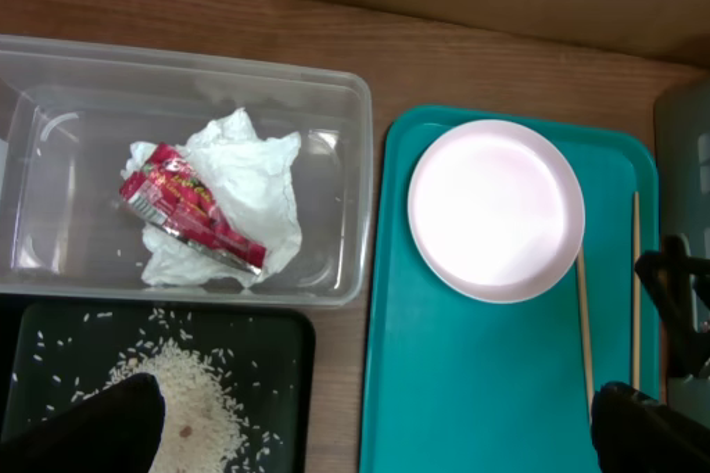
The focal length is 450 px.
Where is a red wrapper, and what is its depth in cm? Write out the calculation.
Location: (164, 192)
Edges: (142, 168), (242, 268)
Size in pixels = sqrt((242 - 142)^2 + (268 - 168)^2) = 141 px
Physical size: about 11.7 cm
Distance from the camera = focal length * physical size / size in pixels = 450 * 11.7 / 141 = 37.3 cm
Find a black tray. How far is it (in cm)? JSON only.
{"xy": [265, 334], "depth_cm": 42.2}
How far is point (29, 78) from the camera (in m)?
0.368
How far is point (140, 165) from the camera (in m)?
0.388
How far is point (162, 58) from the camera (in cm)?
34.6
